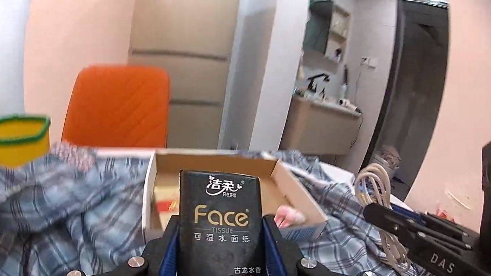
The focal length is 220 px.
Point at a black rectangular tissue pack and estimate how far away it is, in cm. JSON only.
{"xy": [221, 249], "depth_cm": 9.8}
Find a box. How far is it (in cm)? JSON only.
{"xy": [280, 188], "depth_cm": 39.8}
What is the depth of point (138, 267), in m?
0.070
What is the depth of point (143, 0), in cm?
74.8
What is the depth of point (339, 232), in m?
0.304
